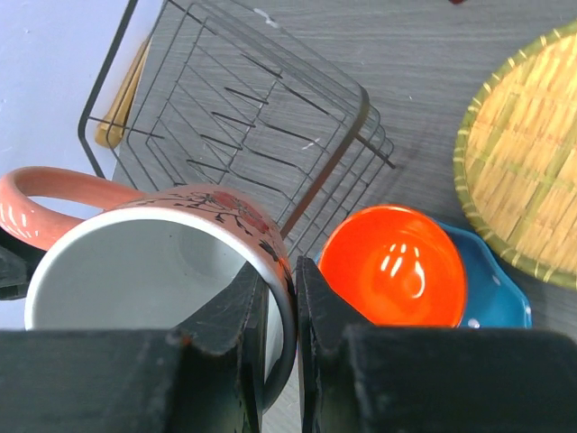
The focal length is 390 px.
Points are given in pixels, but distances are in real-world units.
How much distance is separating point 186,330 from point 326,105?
1.203 feet

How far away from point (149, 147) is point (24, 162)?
234mm

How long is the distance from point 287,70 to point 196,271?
1.092 ft

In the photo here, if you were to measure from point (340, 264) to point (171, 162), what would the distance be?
378mm

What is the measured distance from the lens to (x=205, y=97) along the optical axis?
21.85 inches

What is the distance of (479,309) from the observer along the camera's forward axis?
0.28 m

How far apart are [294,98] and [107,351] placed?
43.5cm

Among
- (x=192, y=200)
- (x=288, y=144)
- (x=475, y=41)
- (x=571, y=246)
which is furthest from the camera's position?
(x=288, y=144)

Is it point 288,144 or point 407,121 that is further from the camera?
point 288,144

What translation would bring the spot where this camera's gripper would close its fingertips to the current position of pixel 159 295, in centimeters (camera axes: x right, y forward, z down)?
(-5.3, 1.8, 1.7)

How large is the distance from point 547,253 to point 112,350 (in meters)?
0.29

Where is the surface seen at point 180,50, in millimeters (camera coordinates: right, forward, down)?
(-171, 616, -264)

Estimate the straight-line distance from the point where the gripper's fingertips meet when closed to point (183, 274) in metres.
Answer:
0.05

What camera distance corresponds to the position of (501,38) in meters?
0.31

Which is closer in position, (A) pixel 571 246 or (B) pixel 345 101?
(A) pixel 571 246

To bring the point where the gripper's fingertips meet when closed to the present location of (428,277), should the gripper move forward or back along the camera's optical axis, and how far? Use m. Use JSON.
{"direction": "forward", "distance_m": 0.126}

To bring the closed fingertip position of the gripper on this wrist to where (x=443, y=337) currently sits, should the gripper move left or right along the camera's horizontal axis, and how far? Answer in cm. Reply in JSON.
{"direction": "right", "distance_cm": 1.6}

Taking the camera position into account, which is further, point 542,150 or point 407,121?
point 407,121

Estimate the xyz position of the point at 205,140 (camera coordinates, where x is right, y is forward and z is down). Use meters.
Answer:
(-0.116, 0.542, -0.106)

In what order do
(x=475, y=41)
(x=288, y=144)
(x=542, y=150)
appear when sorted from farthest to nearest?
(x=288, y=144)
(x=475, y=41)
(x=542, y=150)

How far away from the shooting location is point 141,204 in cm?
11.4

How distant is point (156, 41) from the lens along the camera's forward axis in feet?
2.21

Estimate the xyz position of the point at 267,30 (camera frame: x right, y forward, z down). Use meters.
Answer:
(-0.027, 0.489, -0.234)

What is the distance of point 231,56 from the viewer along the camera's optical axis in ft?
1.73

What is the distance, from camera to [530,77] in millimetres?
274

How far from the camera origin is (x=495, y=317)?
27.5 centimetres

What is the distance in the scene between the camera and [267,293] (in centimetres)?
11.6
